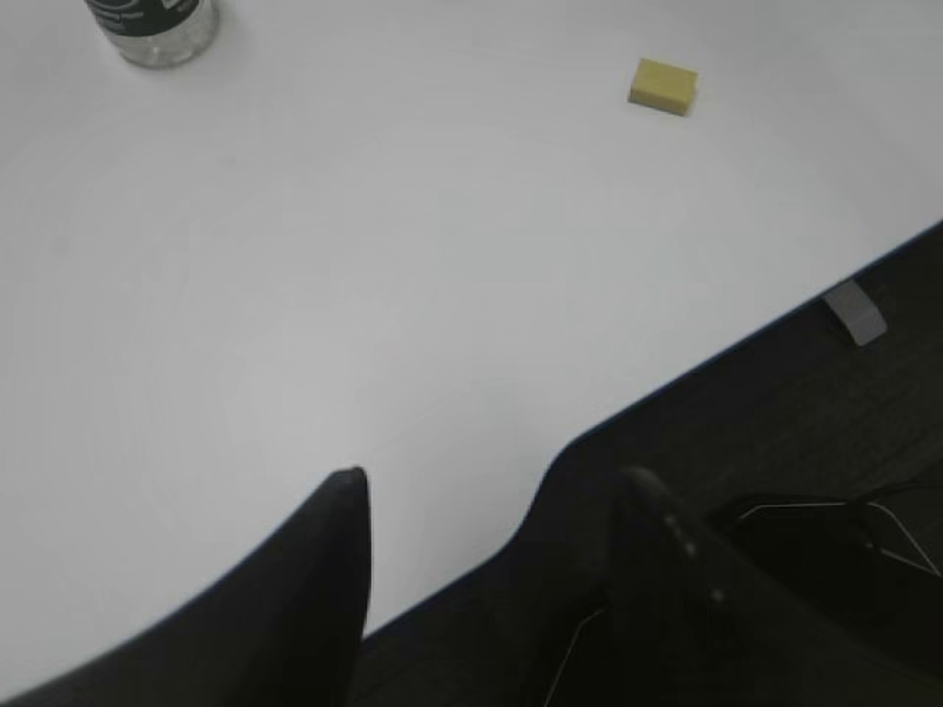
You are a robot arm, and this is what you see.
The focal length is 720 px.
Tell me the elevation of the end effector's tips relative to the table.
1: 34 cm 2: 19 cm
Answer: 2
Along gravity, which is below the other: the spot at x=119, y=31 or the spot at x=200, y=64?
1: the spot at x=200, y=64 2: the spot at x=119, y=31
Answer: 1
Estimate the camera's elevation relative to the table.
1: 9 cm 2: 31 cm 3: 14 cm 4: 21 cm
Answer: 2
